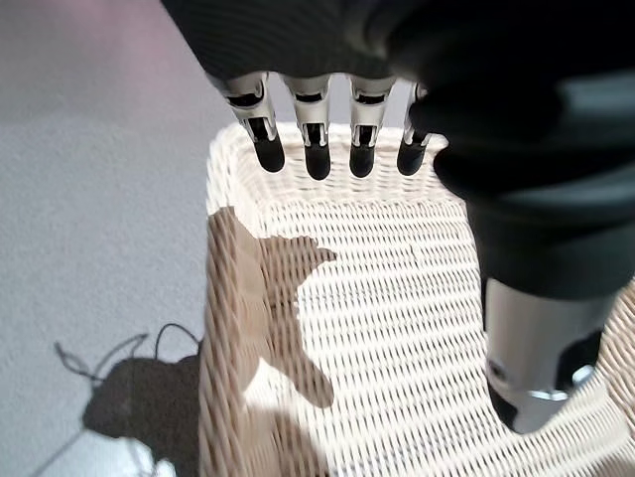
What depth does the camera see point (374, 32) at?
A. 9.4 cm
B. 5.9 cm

B.

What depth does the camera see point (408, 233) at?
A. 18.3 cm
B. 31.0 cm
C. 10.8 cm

B.

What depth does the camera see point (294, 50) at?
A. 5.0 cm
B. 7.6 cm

B.

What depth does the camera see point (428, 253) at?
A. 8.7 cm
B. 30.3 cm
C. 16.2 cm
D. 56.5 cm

B.

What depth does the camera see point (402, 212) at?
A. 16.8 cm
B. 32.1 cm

B.

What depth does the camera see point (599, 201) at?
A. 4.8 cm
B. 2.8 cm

A.

